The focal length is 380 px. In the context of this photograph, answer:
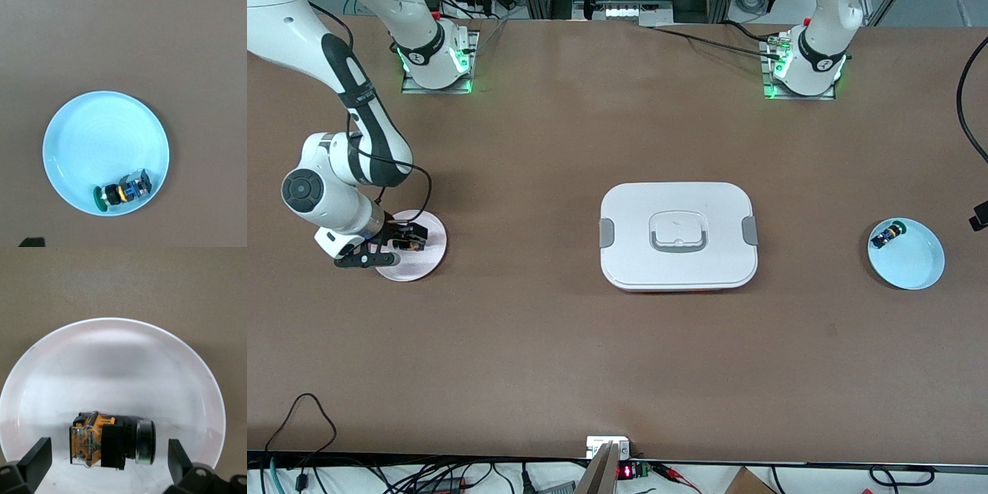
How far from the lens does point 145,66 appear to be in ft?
1.807

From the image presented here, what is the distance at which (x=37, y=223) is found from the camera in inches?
24.46

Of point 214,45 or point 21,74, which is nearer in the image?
point 214,45

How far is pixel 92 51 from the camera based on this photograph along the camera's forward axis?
1.847 ft

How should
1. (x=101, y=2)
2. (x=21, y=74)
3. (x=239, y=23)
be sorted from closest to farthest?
(x=239, y=23), (x=101, y=2), (x=21, y=74)

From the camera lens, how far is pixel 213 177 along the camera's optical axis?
556 millimetres

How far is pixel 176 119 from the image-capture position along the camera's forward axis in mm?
554

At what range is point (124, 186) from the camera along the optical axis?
54.8 cm

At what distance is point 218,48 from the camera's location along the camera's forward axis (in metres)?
0.526

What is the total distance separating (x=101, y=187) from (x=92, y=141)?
7.1cm

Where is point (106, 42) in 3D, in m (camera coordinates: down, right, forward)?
(-0.117, -0.023, 0.557)

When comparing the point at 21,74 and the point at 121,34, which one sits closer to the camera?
the point at 121,34

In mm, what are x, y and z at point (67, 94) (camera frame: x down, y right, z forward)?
(-43, -81, 580)

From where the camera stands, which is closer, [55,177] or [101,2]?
[101,2]

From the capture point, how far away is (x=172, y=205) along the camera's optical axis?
1.886ft

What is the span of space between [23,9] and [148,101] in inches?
8.85

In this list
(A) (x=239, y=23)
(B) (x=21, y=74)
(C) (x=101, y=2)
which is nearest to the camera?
(A) (x=239, y=23)

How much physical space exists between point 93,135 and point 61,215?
13.7 centimetres

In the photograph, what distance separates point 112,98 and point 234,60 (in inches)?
7.25

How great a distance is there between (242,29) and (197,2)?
75 mm

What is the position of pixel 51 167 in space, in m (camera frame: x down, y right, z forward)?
(0.064, -0.103, 0.589)

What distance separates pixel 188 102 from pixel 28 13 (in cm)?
26.7

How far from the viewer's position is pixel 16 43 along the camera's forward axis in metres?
0.583
